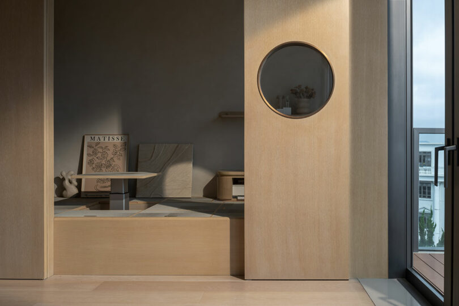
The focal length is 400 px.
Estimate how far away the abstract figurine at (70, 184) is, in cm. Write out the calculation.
Opposite edges: (68, 171), (70, 197)
Real size ~ 31.6 cm
Apparent size = sqrt((70 - 68)**2 + (197 - 171)**2) = 26 px
Depth = focal length * real size / apparent size = 400 * 31.6 / 26 = 486.2 cm
